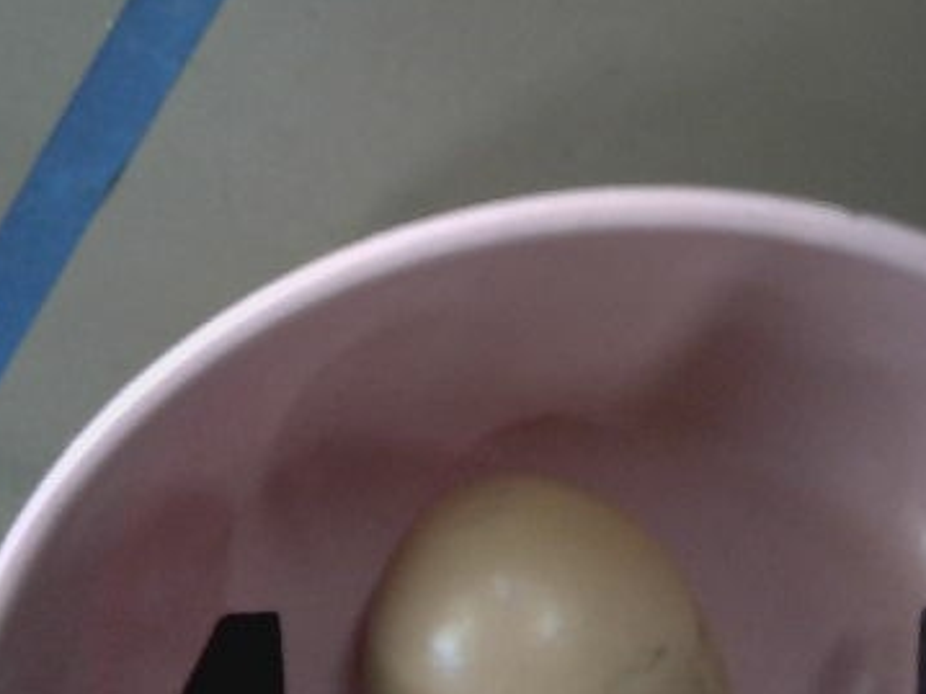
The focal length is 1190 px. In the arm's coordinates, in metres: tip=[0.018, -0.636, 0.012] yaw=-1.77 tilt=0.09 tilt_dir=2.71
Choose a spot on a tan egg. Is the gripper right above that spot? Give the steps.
Tan egg: at (542, 672)
Spot straight below the gripper: (594, 651)
Gap right in the picture: about -0.007 m
Gap up in the picture: about 0.014 m
Picture right, in the arm's axes = (cos(yaw), sin(yaw)) = (cos(-1.77), sin(-1.77)) = (-0.198, -0.980)
Picture up, in the arm's axes = (-sin(yaw), cos(yaw)) = (0.980, -0.198)
Move = gap right * picture right + gap up * picture up = -0.007 * (-0.198, -0.980) + 0.014 * (0.980, -0.198) = (0.015, 0.004) m
New position = tip + move = (0.018, -0.636) + (0.015, 0.004) = (0.033, -0.632) m
Length of the move = sqrt(0.015^2 + 0.004^2) = 0.016 m
Lined up (within 0.02 m)? 0.016 < 0.02, so yes
